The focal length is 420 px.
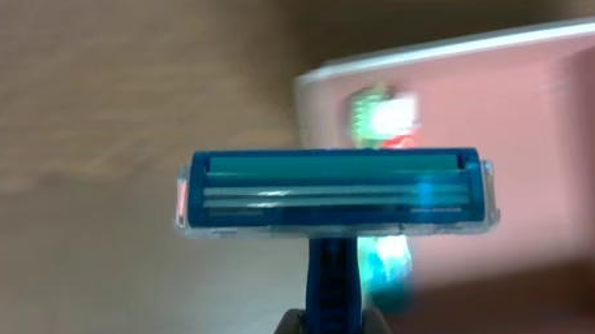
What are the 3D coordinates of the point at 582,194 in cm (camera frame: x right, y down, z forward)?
(20.4, 1.9, 28.8)

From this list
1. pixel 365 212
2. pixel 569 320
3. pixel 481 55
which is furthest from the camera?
pixel 569 320

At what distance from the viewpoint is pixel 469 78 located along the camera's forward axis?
295 millimetres

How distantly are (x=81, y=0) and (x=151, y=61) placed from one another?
0.060 meters

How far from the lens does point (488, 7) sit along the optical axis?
296 millimetres

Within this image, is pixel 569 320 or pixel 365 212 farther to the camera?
pixel 569 320

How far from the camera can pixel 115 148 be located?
29.3 cm

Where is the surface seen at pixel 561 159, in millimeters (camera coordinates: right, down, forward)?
(193, -6, 296)

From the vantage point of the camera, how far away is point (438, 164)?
0.069 meters

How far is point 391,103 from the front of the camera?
29.4 centimetres

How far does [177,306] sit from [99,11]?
206mm

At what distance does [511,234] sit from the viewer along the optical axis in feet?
0.972

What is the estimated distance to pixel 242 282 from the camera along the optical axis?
29.5cm

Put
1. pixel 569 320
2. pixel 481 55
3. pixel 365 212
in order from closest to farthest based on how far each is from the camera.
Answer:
pixel 365 212, pixel 481 55, pixel 569 320

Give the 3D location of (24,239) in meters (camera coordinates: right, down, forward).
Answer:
(-0.184, 0.049, 0.292)

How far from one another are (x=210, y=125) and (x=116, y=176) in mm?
72

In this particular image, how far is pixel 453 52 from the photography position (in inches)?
9.01

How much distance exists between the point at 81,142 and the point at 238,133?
4.14 inches

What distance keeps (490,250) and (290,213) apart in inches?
10.72

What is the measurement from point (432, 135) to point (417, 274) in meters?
0.100

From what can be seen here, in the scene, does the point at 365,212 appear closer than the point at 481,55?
Yes

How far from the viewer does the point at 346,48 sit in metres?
0.295
